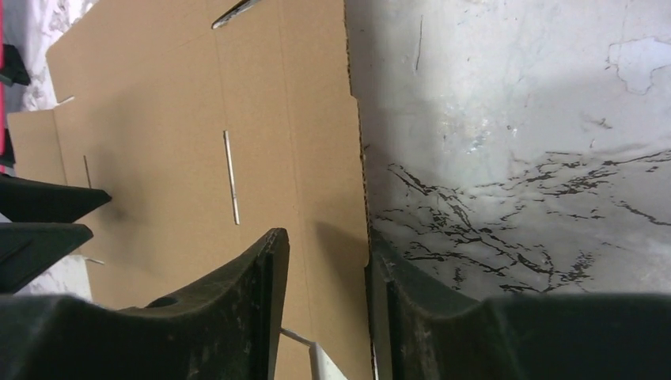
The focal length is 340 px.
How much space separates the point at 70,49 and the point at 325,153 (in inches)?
13.33

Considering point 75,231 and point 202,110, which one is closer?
point 202,110

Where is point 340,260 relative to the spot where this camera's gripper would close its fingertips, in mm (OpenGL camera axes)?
(7, -13, -11)

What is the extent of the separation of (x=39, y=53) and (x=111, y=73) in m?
0.212

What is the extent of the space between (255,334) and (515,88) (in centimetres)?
11.2

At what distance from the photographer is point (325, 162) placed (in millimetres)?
158

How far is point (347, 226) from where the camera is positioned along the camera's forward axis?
15.4 centimetres

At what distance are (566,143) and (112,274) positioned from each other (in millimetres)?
426

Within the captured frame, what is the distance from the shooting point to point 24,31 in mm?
424

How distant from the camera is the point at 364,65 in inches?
5.85

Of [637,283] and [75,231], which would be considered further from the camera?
[75,231]

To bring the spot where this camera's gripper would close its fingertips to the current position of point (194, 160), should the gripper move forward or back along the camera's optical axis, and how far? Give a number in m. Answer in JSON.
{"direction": "forward", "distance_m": 0.087}

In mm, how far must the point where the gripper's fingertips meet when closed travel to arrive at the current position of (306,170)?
36

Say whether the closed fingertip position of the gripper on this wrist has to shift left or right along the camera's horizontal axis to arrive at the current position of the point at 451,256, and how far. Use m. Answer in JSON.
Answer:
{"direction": "right", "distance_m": 0.051}

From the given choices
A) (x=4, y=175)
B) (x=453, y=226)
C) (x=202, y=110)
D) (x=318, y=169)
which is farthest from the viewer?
(x=4, y=175)

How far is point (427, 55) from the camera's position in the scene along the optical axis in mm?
132

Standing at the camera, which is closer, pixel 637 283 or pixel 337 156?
pixel 637 283

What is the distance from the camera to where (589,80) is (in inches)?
4.08

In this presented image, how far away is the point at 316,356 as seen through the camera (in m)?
0.188

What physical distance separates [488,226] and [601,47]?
2.59 inches

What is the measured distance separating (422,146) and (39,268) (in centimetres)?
29.7

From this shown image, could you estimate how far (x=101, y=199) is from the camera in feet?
1.107

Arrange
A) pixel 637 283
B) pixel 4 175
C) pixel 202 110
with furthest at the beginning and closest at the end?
pixel 4 175 > pixel 202 110 > pixel 637 283

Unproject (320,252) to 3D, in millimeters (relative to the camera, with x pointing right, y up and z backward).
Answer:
(-9, -30, -170)

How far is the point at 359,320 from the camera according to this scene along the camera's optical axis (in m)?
0.159

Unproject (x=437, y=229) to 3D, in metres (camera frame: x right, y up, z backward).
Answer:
(0.041, -0.015, -0.140)

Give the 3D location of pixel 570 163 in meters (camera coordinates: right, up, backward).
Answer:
(0.075, 0.009, -0.110)
